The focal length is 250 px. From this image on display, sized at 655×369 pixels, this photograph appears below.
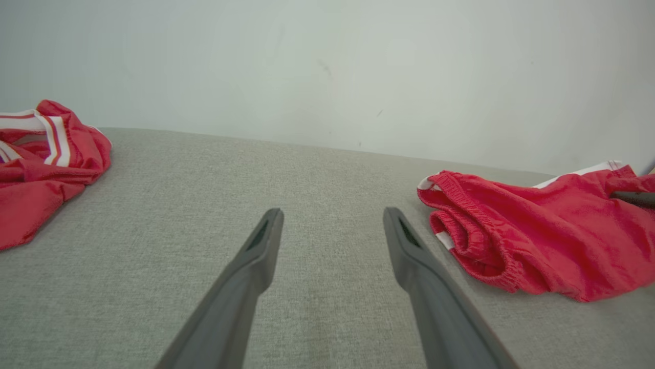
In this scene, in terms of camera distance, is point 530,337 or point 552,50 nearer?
point 530,337

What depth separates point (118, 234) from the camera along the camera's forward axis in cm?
18.1

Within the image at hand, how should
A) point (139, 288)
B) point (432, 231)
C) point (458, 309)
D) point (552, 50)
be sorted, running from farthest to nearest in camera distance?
point (552, 50) > point (432, 231) > point (139, 288) > point (458, 309)

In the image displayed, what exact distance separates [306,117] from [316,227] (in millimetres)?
442

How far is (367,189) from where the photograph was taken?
285 millimetres

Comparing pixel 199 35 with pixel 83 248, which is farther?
pixel 199 35

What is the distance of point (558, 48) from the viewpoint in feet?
1.97

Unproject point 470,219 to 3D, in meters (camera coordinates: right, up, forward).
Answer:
(0.126, -0.036, 0.217)

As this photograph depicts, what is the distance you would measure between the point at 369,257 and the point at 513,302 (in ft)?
0.39

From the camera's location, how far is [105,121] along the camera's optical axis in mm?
553

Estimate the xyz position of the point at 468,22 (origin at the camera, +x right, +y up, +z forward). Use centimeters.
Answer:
(31.8, 34.3, 54.2)

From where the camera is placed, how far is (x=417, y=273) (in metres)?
0.07

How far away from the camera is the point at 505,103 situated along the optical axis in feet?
2.19

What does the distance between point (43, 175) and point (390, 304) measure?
0.28 meters

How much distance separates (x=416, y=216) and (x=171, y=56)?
0.55m

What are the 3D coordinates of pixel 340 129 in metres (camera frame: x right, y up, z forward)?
(0.040, 0.124, 0.649)

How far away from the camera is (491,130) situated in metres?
0.71

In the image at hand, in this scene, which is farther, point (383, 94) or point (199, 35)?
point (383, 94)

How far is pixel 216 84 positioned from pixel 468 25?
0.57 m

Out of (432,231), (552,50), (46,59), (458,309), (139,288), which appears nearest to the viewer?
(458,309)

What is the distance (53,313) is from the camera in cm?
13.2

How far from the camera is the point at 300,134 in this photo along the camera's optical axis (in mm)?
641

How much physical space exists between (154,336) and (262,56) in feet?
1.71
